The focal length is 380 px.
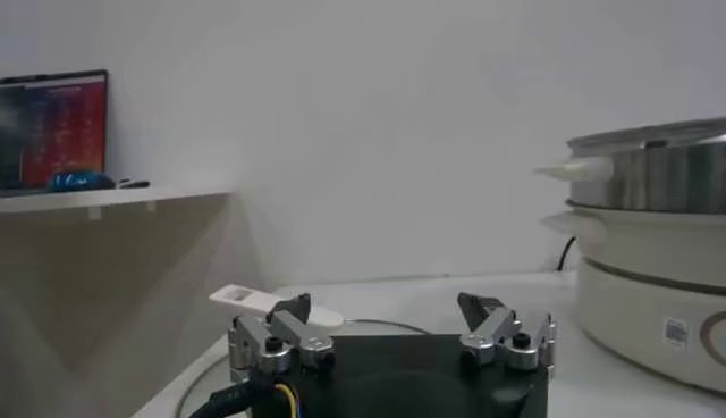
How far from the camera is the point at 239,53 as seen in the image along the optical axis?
732mm

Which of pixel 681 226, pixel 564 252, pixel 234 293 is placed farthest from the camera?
pixel 564 252

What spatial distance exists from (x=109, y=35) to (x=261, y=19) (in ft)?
1.09

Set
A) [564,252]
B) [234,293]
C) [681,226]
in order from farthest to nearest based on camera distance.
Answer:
[564,252]
[234,293]
[681,226]

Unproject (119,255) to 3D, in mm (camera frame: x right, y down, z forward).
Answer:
(-534, 87, 814)

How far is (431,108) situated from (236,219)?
1.469ft

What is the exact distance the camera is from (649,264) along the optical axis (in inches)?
12.33

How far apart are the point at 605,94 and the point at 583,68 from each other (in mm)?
60

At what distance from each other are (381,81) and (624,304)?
0.53m

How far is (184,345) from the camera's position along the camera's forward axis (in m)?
0.82

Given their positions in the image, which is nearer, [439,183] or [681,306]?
[681,306]

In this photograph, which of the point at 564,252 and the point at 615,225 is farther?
the point at 564,252

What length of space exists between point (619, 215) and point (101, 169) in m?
0.89

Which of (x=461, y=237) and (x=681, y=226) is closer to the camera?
(x=681, y=226)

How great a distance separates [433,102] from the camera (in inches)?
27.28

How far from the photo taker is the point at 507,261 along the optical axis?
704 millimetres

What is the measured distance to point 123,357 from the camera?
33.17 inches

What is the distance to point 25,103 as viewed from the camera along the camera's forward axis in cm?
79.2

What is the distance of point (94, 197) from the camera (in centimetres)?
43.2

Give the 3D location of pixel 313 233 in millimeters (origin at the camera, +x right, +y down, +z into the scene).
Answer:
(-100, 37, 753)

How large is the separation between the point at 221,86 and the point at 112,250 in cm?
43.2

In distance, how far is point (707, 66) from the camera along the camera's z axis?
2.068 ft

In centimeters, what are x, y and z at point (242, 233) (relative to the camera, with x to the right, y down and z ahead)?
(-25.1, 3.8, 77.5)
